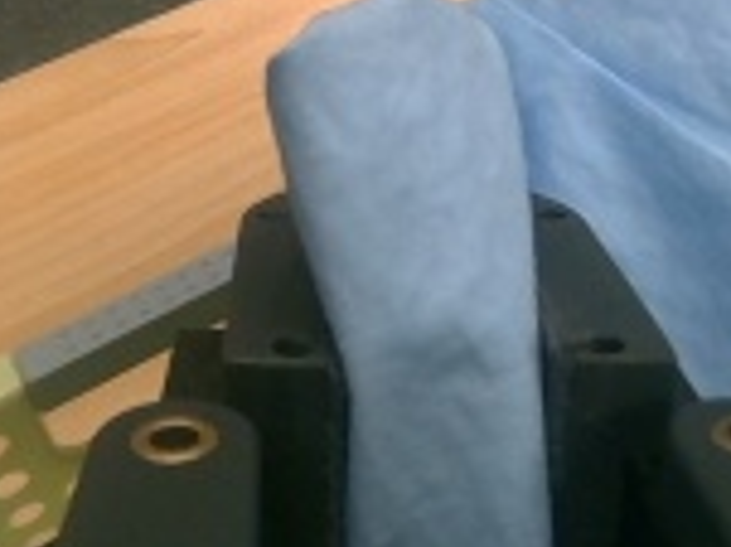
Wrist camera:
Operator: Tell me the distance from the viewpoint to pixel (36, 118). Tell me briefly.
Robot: The camera is separated from pixel (36, 118) by 370 millimetres.
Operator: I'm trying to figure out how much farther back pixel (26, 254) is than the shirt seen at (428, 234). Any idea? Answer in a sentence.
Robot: The additional distance from the camera to pixel (26, 254), beyond the shirt seen at (428, 234), is 252 millimetres.
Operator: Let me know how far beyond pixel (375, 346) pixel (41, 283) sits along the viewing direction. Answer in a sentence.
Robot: The depth of pixel (41, 283) exceeds that of pixel (375, 346) by 249 millimetres.
